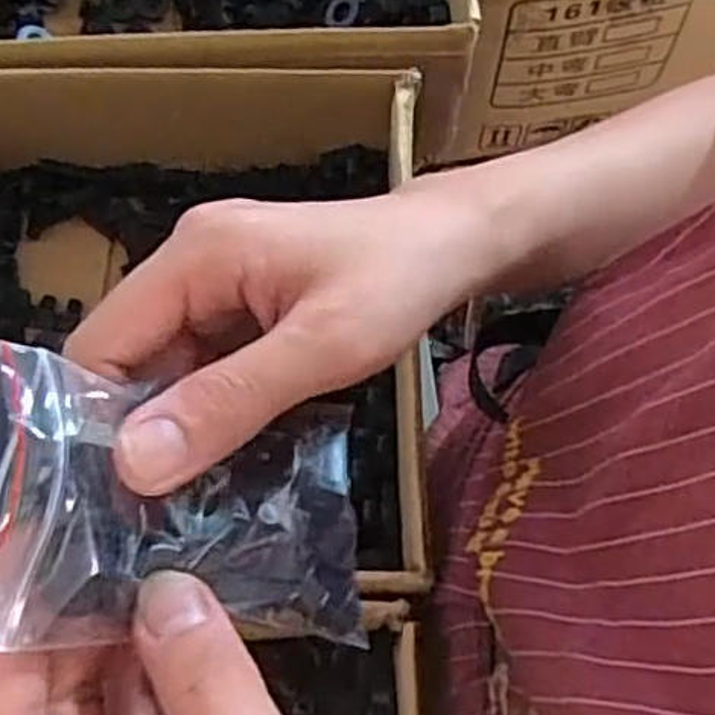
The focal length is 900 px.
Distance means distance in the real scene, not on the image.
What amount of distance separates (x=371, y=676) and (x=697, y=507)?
0.216 m

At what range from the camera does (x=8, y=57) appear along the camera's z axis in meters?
0.447

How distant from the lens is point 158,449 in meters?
0.228

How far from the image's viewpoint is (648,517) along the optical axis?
0.253 meters

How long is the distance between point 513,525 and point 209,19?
0.419 meters

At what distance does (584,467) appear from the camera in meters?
0.281

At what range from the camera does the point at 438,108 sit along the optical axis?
0.513 m

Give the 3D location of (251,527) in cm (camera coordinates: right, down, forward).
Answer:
(-2.9, 4.5, 25.1)

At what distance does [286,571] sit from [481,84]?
2.083ft

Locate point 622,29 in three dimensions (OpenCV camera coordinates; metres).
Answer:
(0.229, -0.283, 0.748)

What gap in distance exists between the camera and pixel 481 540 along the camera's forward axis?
0.299m

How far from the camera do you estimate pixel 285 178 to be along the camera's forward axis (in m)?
0.526

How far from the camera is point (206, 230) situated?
0.804 feet

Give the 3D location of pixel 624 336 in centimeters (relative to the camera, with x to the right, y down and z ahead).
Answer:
(8.1, -0.7, 27.7)

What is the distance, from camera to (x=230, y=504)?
0.251 metres

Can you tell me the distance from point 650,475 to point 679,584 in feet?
0.095
